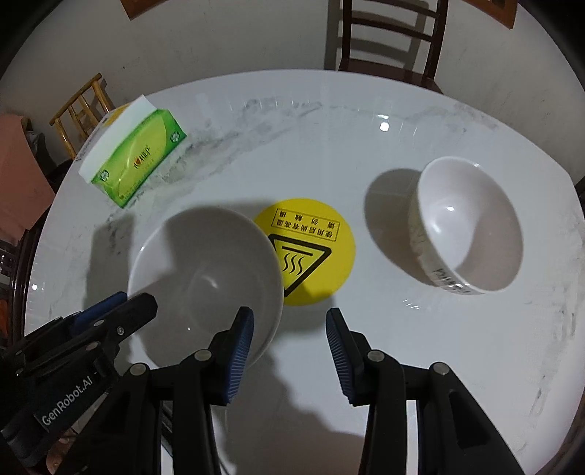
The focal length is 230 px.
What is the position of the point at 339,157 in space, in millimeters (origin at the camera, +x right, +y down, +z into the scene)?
(54, -102, 221)

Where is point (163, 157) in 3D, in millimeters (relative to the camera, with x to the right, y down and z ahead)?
(-169, -129, 250)

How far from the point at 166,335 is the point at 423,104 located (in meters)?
0.434

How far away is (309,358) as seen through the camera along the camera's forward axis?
0.164m

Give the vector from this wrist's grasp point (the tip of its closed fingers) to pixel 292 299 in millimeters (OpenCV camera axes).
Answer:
(2, 1, 52)

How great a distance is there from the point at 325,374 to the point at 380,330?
0.057m

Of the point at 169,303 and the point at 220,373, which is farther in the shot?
the point at 169,303

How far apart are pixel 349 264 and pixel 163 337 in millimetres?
162

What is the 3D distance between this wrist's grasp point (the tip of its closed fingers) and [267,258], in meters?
0.039

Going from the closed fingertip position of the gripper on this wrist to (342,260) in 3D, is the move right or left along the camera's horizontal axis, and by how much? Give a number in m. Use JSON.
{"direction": "right", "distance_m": 0.044}

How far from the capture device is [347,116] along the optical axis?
24.2 cm

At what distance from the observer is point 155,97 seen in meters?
0.337

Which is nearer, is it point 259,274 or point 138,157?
point 259,274

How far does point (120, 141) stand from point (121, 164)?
0.032 metres

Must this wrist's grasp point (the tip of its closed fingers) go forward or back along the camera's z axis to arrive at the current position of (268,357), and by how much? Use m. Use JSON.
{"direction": "forward", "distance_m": 0.039}

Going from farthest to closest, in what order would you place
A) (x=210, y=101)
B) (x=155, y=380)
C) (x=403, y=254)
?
(x=210, y=101), (x=403, y=254), (x=155, y=380)

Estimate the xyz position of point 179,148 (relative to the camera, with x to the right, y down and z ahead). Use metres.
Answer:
(-0.150, -0.144, 0.258)

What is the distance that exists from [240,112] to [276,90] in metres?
0.070

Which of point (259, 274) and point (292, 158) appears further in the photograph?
point (292, 158)

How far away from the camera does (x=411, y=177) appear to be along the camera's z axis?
0.205 meters

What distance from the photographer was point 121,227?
230 mm

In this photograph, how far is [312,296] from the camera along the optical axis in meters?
0.180

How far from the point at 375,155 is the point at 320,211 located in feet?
0.322

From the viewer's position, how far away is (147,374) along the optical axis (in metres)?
0.061

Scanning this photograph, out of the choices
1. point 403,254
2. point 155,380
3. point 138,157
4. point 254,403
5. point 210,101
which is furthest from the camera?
point 210,101

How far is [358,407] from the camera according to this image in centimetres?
14.6

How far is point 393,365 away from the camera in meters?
0.067
